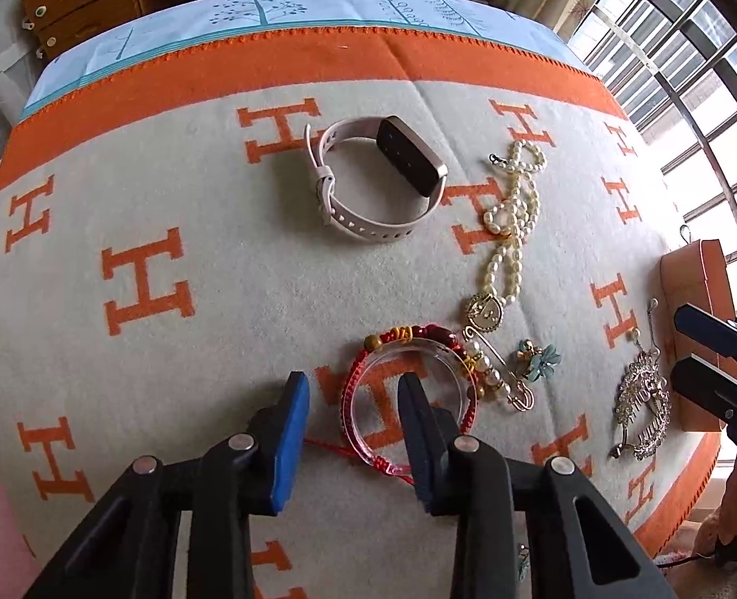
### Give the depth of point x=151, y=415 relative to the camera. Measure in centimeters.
The camera is 10.9 centimeters from point x=151, y=415.

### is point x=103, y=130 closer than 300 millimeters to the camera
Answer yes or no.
Yes

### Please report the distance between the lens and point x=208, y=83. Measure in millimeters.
Maybe 154 millimeters.

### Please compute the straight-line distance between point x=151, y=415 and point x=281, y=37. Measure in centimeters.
That's roughly 25.5 centimeters.

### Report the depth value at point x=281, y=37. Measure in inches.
Its depth is about 6.9 inches.

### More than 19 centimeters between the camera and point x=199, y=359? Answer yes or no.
No

